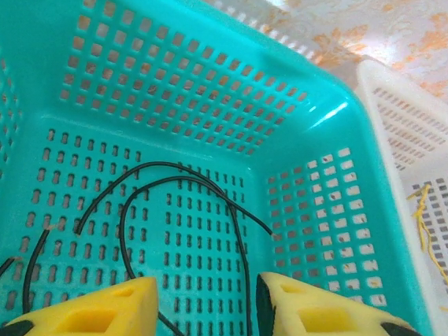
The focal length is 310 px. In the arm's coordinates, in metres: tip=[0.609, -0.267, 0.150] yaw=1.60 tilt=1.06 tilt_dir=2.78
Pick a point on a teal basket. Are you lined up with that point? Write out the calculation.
Teal basket: pixel (83, 84)
Going straight down, the gripper lands at: (97, 313)
Offset right in the image ≈ -0.040 m
Offset up in the image ≈ 0.136 m
Image right, in the arm's axes = (cos(yaw), sin(yaw)) = (cos(1.60), sin(1.60)) = (-0.029, 1.000)
Image up, in the arm's axes = (-sin(yaw), cos(yaw)) = (-1.000, -0.029)
Move = offset right × image right + offset up × image up = -0.040 × (-0.029, 1.000) + 0.136 × (-1.000, -0.029) = (-0.135, -0.044) m
New position = tip + move = (0.609, -0.267) + (-0.135, -0.044) = (0.474, -0.311) m
Length of the move = √((-0.135)² + (-0.044)²) = 0.142 m
Lined up (within 0.02 m)? 0.142 ≥ 0.02, so no
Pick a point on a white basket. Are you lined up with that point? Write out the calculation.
White basket: pixel (415, 127)
Going straight down, the gripper lands at: (97, 313)
Offset right in the image ≈ 0.313 m
Offset up in the image ≈ 0.204 m
Image right, in the arm's axes = (cos(yaw), sin(yaw)) = (cos(1.60), sin(1.60)) = (-0.029, 1.000)
Image up, in the arm's axes = (-sin(yaw), cos(yaw)) = (-1.000, -0.029)
Move = offset right × image right + offset up × image up = 0.313 × (-0.029, 1.000) + 0.204 × (-1.000, -0.029) = (-0.213, 0.307) m
New position = tip + move = (0.609, -0.267) + (-0.213, 0.307) = (0.396, 0.040) m
Length of the move = √((-0.213)² + 0.307²) = 0.374 m
Lined up (within 0.02 m)? 0.374 ≥ 0.02, so no
